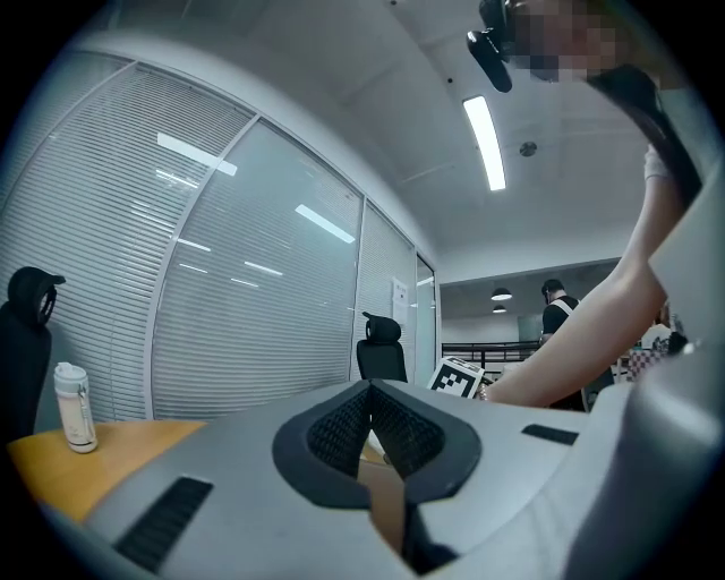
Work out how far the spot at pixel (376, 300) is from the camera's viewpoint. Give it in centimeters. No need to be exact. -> Around 141 cm
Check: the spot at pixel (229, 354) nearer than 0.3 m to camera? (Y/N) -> N
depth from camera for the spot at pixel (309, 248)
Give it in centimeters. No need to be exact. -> Around 98 cm
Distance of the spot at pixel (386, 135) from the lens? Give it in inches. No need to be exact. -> Around 70 in
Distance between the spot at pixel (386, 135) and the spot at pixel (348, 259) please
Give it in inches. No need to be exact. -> Around 77 in
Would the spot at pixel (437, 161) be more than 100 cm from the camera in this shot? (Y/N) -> Y
